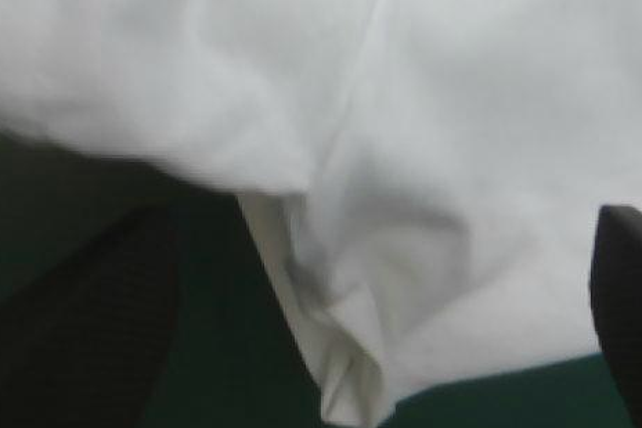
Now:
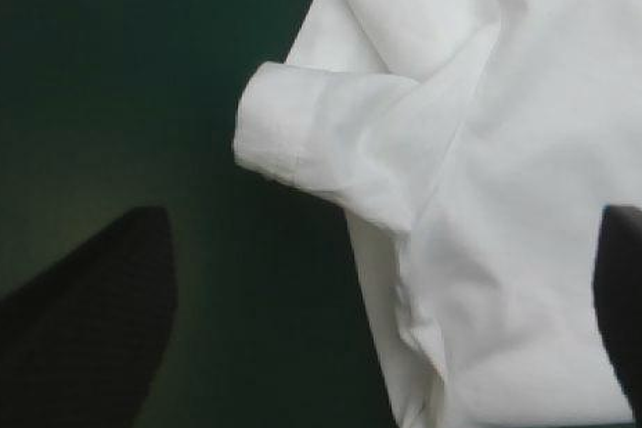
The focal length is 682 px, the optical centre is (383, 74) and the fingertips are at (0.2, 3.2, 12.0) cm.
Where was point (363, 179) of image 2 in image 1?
[204, 112]
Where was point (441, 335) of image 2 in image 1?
[373, 300]
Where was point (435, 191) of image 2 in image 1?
[348, 111]
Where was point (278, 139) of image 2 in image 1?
out of view
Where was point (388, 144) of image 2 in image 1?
[248, 22]
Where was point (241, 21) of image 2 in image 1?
out of view
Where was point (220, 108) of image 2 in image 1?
out of view
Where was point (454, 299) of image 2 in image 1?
[392, 247]
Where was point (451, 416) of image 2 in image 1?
[391, 389]
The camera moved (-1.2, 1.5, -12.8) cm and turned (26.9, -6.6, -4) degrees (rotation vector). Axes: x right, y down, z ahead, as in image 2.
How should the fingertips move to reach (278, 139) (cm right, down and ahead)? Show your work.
Same point in image 1: out of view, so can't triangulate
Estimated depth ≈ 22.7 cm
Right of the camera = (x − centre x) × depth / focal length = (278 − 383) × 22.7 / 682 = -3.5 cm
Down from the camera = (y − centre y) × depth / focal length = (139 − 74) × 22.7 / 682 = 2.2 cm
Offset = (right, down, depth) − fingertips = (-3.5, 2.2, 22.7) − (0.2, 3.2, 12.0) = (-3.7, -1.0, 10.7) cm
Would the fingertips close on that exact spot? no
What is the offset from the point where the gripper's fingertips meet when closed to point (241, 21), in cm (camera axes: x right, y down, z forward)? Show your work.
Same point in image 1: out of view, so can't triangulate
Estimated depth ≈ 28.3 cm
Right of the camera = (x − centre x) × depth / focal length = (241 − 383) × 28.3 / 682 = -5.9 cm
Down from the camera = (y − centre y) × depth / focal length = (21 − 74) × 28.3 / 682 = -2.2 cm
Offset = (right, down, depth) − fingertips = (-5.9, -2.2, 28.3) − (0.2, 3.2, 12.0) = (-6.1, -5.4, 16.3) cm
Would the fingertips close on that exact spot? no
